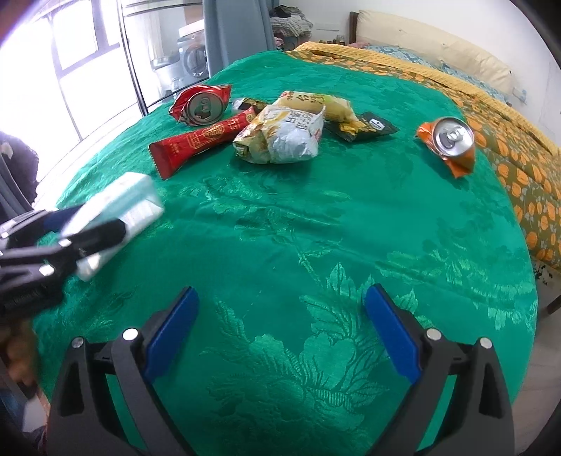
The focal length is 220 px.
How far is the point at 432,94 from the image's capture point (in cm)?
38.0

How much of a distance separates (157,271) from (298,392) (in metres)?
0.110

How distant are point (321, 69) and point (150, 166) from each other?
536 mm

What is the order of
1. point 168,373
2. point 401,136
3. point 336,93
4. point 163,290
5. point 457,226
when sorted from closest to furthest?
point 168,373 → point 163,290 → point 457,226 → point 401,136 → point 336,93

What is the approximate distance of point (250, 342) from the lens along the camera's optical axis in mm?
97

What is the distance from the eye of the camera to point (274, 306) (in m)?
0.108

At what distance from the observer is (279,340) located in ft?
0.319

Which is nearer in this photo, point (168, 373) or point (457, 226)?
point (168, 373)

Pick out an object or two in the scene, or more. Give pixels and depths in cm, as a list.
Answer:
- crushed orange can (451,143): 16.3 cm
- black packet (364,128): 21.0 cm

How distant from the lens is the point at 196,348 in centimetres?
9.4

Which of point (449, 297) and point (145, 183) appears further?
point (145, 183)

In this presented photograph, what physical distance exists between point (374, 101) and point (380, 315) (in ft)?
1.270

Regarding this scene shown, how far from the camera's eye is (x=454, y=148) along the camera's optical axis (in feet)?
0.525

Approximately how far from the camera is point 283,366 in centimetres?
8.9

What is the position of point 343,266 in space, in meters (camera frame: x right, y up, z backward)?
(0.037, -0.020, -0.121)

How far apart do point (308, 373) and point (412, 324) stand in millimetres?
53

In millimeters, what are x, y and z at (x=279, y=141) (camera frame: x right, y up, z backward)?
(0, 69, -155)

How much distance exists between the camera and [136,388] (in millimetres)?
39
